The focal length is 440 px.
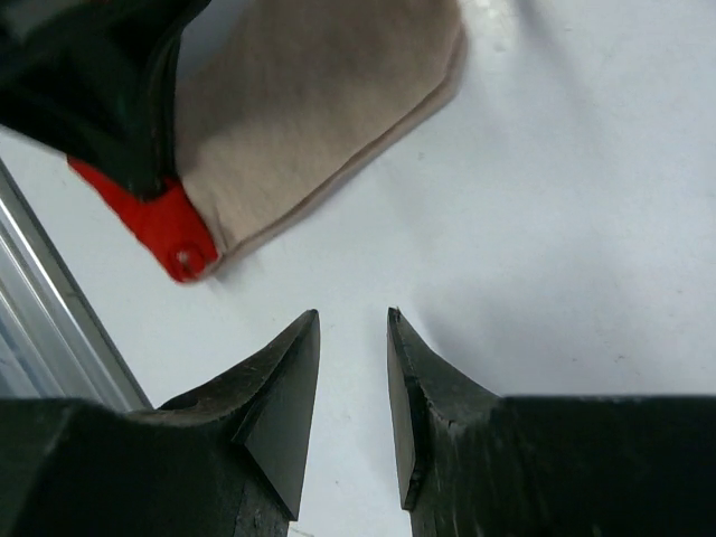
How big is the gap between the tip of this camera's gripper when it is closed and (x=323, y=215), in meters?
0.07

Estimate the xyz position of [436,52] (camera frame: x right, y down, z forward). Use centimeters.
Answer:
(2.7, -8.4, 17.1)

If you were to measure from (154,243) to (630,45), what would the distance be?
0.21m

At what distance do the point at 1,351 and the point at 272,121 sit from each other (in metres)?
0.26

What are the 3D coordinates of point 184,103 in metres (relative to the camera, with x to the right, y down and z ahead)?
(-0.087, -0.078, 0.208)

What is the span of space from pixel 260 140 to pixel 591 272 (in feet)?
0.50

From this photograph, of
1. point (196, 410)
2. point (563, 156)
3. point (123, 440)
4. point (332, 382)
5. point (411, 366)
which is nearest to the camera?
point (123, 440)

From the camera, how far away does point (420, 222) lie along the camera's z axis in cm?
19.1

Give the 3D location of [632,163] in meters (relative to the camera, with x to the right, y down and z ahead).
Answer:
(0.097, -0.037, 0.159)

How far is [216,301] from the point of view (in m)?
0.24

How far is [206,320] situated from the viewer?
242 mm

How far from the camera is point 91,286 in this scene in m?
0.26

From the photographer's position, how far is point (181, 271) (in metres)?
0.21

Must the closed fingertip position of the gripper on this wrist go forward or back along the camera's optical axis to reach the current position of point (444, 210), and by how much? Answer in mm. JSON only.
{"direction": "forward", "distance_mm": 37}

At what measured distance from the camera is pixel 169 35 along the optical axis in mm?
132

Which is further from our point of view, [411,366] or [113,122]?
[113,122]

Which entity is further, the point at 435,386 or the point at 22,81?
the point at 22,81

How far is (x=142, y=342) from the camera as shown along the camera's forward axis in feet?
0.86

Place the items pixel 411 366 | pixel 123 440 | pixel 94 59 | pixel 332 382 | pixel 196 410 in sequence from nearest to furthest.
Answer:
pixel 123 440, pixel 196 410, pixel 411 366, pixel 94 59, pixel 332 382

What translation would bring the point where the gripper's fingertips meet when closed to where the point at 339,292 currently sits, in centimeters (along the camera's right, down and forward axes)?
(-0.8, -0.6, 6.2)

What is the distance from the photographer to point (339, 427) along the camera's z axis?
23.0 cm

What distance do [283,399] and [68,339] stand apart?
26.2cm

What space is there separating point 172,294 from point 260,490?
7.77 inches

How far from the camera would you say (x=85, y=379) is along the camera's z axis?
0.28m

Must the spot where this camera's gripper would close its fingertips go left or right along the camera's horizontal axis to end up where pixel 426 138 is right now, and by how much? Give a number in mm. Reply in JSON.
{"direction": "right", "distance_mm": 30}

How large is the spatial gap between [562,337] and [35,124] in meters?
0.22
